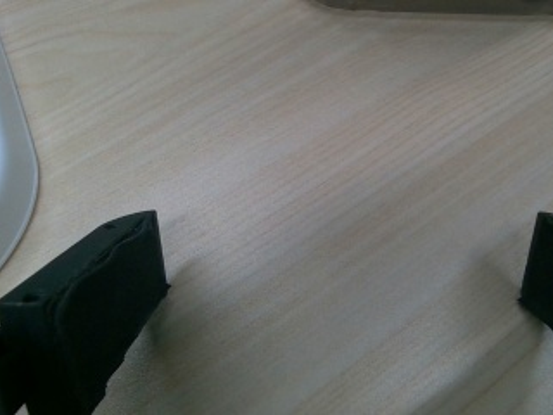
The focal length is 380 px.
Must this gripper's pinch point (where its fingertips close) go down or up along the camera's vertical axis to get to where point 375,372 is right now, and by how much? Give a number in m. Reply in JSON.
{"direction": "down", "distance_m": 0.033}

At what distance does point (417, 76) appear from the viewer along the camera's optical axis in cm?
12.9

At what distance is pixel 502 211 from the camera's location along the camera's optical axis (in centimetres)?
10.5

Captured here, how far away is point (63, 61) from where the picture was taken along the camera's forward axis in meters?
0.146

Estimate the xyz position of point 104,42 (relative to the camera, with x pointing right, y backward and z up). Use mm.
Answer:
(-65, -148, 63)

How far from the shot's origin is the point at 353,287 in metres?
0.100

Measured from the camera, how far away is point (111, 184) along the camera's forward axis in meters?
0.121

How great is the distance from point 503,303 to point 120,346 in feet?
0.302

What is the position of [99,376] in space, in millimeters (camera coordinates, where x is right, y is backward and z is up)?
(-30, -67, -29)

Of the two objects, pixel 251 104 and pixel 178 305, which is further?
pixel 251 104

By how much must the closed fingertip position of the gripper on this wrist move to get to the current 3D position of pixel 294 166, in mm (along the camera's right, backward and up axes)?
(-14, -6, 20)

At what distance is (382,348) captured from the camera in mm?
93

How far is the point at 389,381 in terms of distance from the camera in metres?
0.090

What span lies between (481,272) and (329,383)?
1.99 inches

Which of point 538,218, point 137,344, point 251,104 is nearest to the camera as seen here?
point 538,218

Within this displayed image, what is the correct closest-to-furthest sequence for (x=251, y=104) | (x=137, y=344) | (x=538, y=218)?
(x=538, y=218)
(x=137, y=344)
(x=251, y=104)

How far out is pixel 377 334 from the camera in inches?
3.72

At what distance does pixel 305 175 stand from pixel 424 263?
4.4 centimetres

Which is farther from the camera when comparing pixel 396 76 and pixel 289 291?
pixel 396 76

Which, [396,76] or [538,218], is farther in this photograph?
[396,76]

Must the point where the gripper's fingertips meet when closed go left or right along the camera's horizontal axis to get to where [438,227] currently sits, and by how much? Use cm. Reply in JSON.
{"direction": "right", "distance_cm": 2.7}

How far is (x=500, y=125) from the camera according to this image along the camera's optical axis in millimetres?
118

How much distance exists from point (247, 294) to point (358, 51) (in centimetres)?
9.6

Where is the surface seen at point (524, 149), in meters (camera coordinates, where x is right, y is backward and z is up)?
(0.079, -0.113, 0.019)

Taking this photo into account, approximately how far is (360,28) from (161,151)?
0.087 metres

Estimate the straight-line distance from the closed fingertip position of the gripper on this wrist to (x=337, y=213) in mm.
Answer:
6

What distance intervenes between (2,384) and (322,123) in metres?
0.101
